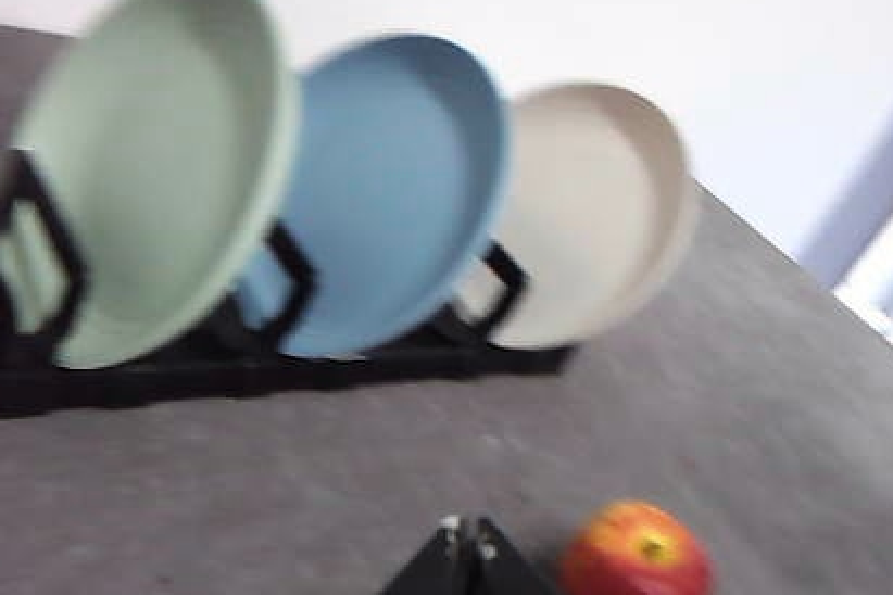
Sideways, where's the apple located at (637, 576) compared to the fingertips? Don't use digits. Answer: right seventy-nine millimetres
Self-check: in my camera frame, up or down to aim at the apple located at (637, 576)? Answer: down
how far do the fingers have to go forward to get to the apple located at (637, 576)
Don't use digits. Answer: two hundred seventy-nine millimetres
